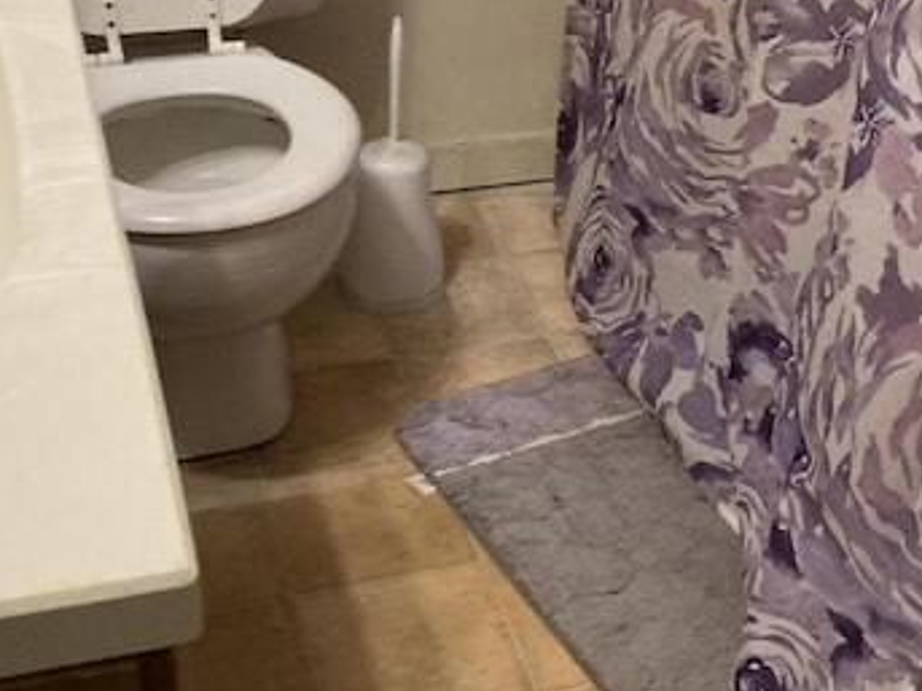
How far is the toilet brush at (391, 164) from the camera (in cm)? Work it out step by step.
Opposite edges: (395, 15), (395, 310)
Actual size parallel to the image plane ~ 39.1 cm
Apparent size = 310 - 15 = 295 px
Focal length ~ 1840 px
Depth = focal length * actual size / apparent size = 1840 * 39.1 / 295 = 243.9 cm
